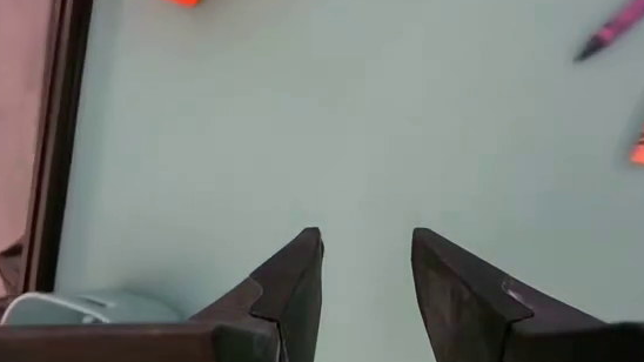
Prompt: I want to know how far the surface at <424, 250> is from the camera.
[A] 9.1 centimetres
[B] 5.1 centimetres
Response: A

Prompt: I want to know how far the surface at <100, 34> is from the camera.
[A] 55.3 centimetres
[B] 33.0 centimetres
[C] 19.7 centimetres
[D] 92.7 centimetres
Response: B

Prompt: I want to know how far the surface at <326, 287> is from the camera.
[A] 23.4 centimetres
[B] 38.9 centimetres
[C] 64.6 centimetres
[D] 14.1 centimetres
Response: A

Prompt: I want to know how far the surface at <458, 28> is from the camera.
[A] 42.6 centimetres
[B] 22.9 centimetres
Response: B

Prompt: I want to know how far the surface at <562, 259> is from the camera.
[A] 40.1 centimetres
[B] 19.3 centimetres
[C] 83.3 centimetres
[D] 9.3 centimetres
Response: B

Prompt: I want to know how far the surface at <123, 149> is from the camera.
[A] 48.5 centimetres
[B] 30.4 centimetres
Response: B

